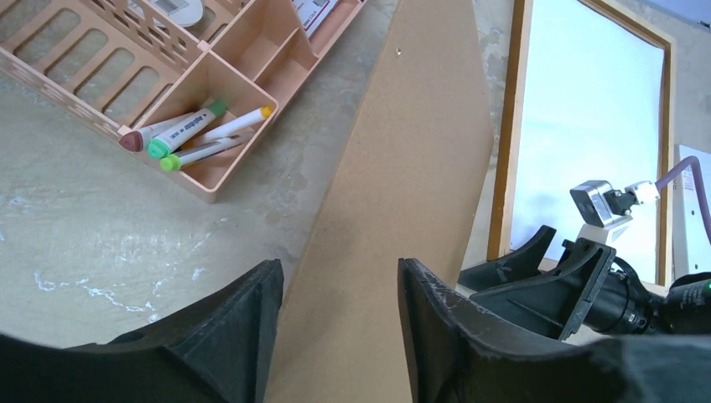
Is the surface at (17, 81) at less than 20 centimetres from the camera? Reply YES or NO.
NO

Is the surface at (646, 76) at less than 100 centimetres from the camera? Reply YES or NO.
YES

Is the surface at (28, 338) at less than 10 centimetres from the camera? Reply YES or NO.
NO

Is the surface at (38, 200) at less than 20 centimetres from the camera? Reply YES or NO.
NO

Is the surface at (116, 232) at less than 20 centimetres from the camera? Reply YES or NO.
NO

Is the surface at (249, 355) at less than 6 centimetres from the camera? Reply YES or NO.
NO

